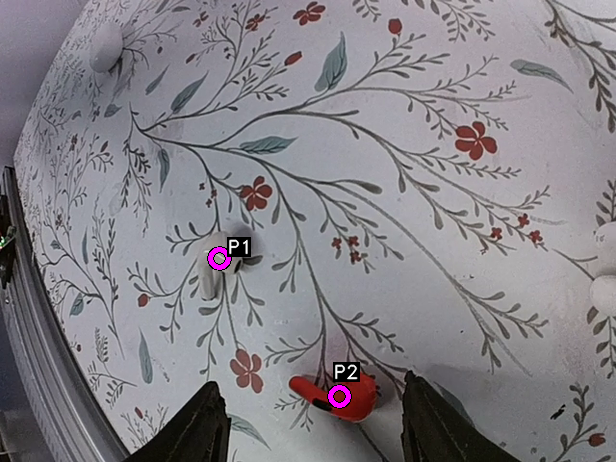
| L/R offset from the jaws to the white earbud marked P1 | 1.4 in left |
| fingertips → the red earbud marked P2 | 0.3 in |
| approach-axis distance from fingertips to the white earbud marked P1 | 1.8 in |
